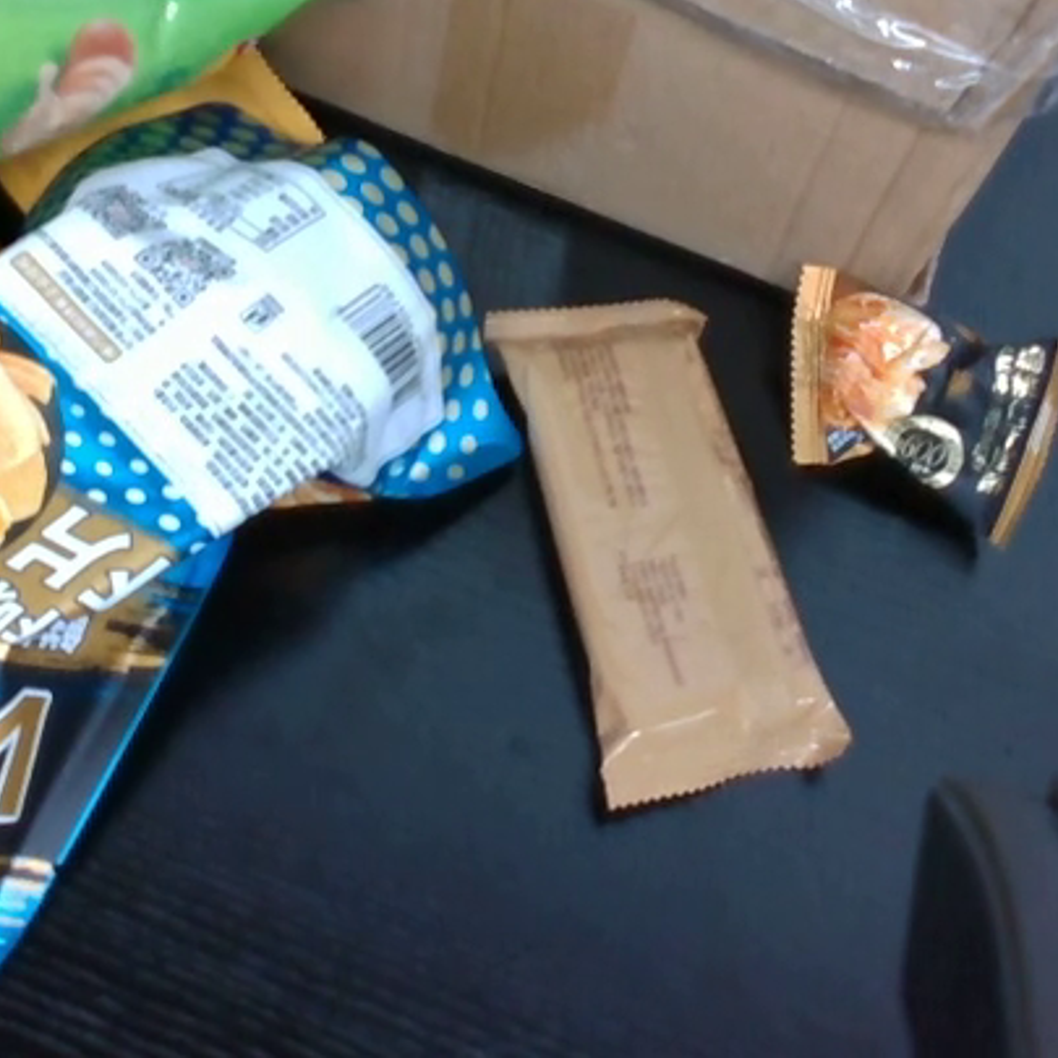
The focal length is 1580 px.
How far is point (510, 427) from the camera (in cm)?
43.6
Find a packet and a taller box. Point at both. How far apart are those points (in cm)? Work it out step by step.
Packet: at (709, 693), depth ≈ 39.3 cm
Taller box: at (761, 32), depth ≈ 38.9 cm
Offset in the image plane ≈ 16.3 cm
Depth offset = 39.3 - 38.9 = 0.4 cm
Straight-line distance = sqrt(offset in the image plane^2 + depth offset^2) = sqrt(16.3^2 + 0.4^2) = 16.3 cm
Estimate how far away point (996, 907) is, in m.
0.095
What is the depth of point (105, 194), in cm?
40.4
